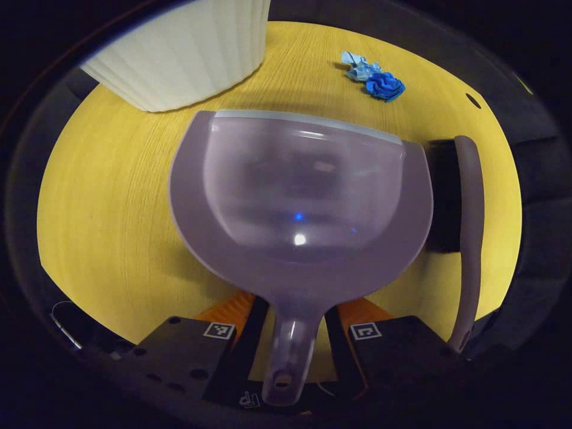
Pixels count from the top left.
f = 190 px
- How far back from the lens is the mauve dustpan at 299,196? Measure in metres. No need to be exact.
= 0.14
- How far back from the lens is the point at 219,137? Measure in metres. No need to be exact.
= 0.14
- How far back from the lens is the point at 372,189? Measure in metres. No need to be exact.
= 0.15
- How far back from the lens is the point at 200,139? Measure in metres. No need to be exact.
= 0.14
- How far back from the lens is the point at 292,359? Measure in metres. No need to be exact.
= 0.08
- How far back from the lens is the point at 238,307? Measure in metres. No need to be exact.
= 0.10
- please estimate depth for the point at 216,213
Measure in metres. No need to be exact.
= 0.14
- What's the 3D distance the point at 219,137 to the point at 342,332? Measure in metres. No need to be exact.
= 0.18
